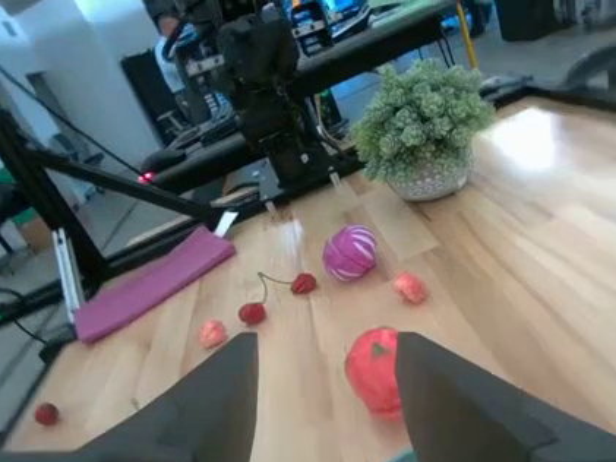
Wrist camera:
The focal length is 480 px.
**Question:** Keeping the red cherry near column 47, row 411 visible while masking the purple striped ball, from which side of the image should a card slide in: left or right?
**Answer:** right

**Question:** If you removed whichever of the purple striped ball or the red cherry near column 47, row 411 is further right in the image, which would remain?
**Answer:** the red cherry

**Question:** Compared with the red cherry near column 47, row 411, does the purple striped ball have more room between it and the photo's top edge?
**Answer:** no

